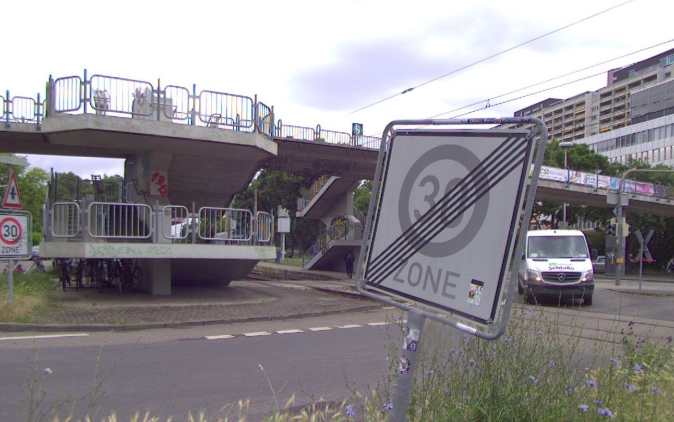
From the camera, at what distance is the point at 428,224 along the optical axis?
8.34ft

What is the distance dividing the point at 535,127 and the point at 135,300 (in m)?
11.6

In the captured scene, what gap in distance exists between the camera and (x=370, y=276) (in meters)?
2.73

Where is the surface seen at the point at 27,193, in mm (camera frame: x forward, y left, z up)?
(76510, 47684, 2647)

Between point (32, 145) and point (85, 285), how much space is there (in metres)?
7.86

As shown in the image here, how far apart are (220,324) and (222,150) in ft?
20.6

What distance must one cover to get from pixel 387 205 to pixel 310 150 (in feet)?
71.4

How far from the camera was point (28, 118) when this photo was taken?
60.9ft

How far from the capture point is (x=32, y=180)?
250ft

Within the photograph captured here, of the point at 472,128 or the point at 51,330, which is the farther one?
the point at 51,330

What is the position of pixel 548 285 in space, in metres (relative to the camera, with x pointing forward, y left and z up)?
(15.96, -6.40, -2.20)

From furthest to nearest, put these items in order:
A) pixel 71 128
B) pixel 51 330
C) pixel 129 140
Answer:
pixel 129 140, pixel 71 128, pixel 51 330

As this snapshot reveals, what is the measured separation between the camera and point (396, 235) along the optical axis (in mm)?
2646

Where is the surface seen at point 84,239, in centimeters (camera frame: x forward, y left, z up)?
(1141, 580, -62)

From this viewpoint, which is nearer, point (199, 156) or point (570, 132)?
point (570, 132)

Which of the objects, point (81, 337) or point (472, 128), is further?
point (81, 337)

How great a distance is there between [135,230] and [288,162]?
11228mm

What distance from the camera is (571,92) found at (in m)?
2.22

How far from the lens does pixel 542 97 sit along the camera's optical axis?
2.25 metres

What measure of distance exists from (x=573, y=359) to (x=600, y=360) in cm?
35

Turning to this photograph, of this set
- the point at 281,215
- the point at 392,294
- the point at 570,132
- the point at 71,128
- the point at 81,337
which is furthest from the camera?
the point at 281,215

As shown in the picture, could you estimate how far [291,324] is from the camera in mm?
9956

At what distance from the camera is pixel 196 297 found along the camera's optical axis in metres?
13.0
